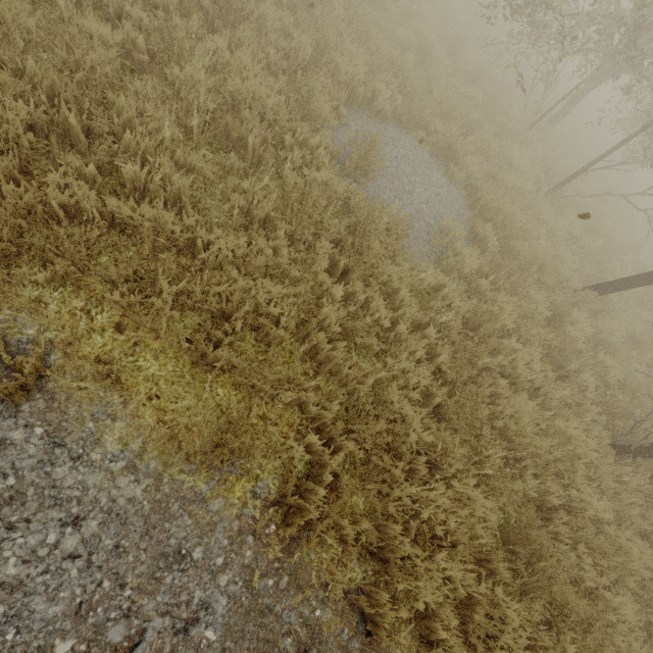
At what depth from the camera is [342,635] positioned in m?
2.59

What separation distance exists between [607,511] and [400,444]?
11.1 feet

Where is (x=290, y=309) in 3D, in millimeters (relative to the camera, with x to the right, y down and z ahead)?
(-379, -176, 3416)

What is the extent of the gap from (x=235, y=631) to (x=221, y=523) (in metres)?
0.67

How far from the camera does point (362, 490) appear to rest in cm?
317

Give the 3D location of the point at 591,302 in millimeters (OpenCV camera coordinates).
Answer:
(5664, -513, 6984)

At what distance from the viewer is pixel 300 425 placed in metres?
3.11

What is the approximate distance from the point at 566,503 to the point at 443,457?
7.68 ft

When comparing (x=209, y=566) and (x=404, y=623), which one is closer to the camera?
(x=209, y=566)

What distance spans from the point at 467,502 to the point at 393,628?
4.13ft

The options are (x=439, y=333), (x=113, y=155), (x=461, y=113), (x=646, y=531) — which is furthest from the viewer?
(x=461, y=113)

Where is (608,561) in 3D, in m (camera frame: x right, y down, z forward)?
(3.53, 2.95, 4.09)

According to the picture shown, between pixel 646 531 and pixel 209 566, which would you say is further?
pixel 646 531

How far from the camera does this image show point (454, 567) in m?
3.02

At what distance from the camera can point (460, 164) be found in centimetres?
755

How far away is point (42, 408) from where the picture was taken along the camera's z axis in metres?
2.22

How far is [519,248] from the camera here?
6.36m

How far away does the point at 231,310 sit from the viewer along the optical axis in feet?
10.0

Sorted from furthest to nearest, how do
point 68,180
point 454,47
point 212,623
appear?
1. point 454,47
2. point 68,180
3. point 212,623

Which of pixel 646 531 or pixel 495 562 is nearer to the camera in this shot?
pixel 495 562

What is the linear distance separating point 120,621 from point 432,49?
12273mm

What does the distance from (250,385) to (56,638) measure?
6.07 ft

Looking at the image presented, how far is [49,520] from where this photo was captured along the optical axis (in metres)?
2.03
